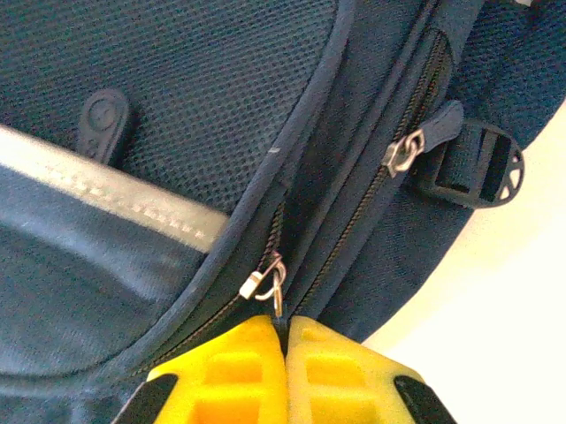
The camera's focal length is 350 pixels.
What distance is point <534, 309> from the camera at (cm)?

Somewhere near 18.1 centimeters.

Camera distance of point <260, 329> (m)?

Close to 0.083 meters.

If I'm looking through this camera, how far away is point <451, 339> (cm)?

It's about 18.4 centimeters away.

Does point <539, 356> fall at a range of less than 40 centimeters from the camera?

Yes

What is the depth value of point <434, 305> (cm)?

18.7 centimeters or so.

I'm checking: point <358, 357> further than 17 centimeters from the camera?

No

